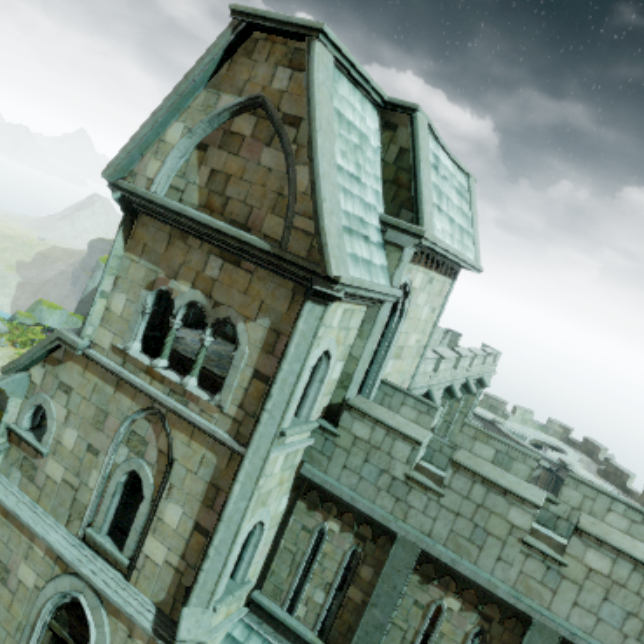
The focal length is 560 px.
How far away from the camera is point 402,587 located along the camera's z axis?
41.7 ft

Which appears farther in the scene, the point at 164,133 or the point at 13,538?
the point at 13,538

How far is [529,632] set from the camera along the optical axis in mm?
11439

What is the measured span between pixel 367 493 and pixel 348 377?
2752 mm

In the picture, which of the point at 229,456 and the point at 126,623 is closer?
the point at 229,456

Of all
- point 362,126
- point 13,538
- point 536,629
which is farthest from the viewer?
point 13,538

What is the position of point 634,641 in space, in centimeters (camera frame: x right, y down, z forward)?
(601, 610, 1058)

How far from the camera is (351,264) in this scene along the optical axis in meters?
11.6

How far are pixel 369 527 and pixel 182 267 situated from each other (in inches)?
296

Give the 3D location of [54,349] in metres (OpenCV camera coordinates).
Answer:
(-6.77, 0.66, 14.79)

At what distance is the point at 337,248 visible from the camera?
35.4ft

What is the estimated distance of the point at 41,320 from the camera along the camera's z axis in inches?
2208

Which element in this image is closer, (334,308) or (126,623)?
(334,308)

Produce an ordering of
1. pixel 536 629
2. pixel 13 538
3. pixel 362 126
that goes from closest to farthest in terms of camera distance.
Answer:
pixel 536 629
pixel 362 126
pixel 13 538

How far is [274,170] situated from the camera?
12.0 metres

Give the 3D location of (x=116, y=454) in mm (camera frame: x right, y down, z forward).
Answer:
(-4896, 3139, 13902)

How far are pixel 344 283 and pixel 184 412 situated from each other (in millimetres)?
4780

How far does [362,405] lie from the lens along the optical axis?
13.5 meters

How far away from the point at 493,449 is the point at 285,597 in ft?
21.7

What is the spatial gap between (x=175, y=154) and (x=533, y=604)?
12.4 m

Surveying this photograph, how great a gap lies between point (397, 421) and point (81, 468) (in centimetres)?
785

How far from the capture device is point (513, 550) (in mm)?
11668

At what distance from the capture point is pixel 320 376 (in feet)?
43.4
